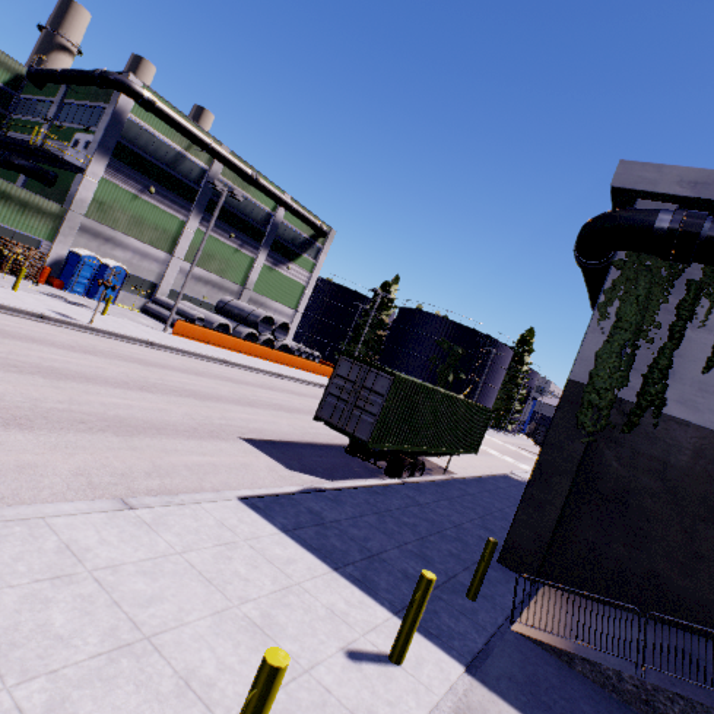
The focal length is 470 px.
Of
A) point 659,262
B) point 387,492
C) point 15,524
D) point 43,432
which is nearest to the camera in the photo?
point 15,524

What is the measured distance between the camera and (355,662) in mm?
5971

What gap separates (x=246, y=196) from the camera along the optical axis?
42070 mm

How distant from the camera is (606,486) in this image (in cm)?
1106

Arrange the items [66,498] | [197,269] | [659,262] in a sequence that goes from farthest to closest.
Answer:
1. [197,269]
2. [659,262]
3. [66,498]

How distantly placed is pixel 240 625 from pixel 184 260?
37.6m

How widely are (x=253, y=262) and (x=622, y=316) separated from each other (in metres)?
38.8

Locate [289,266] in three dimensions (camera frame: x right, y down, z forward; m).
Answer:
(-6.80, -9.45, 48.72)

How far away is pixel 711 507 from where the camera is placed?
9923 millimetres

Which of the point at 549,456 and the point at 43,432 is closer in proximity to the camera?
the point at 43,432

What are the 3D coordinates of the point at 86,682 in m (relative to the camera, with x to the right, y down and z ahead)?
(-2.35, 2.84, 4.41)

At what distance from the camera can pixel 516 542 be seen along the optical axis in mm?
11457

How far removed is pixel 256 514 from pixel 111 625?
13.1 feet

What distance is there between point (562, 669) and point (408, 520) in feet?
16.4

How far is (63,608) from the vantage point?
5.15m

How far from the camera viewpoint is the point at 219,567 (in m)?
6.92

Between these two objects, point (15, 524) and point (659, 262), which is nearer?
point (15, 524)

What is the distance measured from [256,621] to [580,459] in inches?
329

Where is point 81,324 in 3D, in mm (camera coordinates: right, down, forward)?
(-12140, -1473, 21665)

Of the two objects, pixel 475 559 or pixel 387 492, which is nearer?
pixel 475 559

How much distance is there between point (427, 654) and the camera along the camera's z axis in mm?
6675

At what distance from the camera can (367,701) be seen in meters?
5.38

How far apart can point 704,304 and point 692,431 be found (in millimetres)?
3074
